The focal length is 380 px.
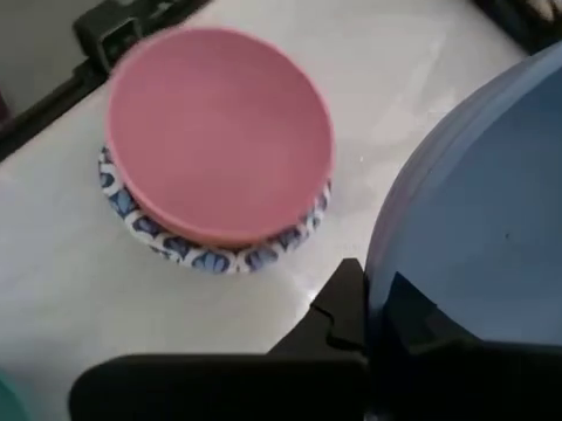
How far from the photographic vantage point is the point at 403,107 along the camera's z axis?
0.450 metres

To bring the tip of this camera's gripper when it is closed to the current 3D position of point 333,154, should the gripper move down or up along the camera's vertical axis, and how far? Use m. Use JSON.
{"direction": "up", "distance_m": 0.057}

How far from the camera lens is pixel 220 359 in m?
0.035

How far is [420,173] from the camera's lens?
8.2 centimetres

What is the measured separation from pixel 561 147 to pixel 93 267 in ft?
1.141

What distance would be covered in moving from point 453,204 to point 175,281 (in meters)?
0.291

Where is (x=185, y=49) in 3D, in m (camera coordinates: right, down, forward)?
(-0.063, -0.108, 0.259)

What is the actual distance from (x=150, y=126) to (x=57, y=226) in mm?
156

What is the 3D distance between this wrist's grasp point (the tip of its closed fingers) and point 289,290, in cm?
27.1

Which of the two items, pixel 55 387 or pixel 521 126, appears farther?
pixel 55 387

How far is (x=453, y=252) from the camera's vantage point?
0.117 meters

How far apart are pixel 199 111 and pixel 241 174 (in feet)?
0.177

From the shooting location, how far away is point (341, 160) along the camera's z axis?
416 mm

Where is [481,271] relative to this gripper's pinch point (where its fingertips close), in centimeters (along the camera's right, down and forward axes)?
(4.7, 0.2, 1.5)

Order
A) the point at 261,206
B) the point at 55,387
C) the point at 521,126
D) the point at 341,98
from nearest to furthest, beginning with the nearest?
the point at 521,126 → the point at 261,206 → the point at 55,387 → the point at 341,98

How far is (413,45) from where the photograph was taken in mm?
476

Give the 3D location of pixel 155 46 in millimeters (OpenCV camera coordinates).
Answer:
(-79, -105, 248)

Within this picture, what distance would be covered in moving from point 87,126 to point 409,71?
36.9cm

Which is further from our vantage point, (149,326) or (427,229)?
(149,326)

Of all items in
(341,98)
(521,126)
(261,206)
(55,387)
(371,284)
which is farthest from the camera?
(341,98)

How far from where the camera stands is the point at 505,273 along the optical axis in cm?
12.6

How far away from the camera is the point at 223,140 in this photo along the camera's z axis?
273mm

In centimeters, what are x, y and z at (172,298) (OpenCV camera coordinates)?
(-9.6, 7.9, 34.9)

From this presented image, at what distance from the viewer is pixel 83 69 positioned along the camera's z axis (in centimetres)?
37.5

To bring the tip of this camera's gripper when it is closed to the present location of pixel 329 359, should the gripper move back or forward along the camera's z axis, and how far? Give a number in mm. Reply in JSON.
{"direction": "back", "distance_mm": 73}

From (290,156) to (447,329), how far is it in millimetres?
216

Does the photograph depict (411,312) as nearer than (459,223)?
Yes
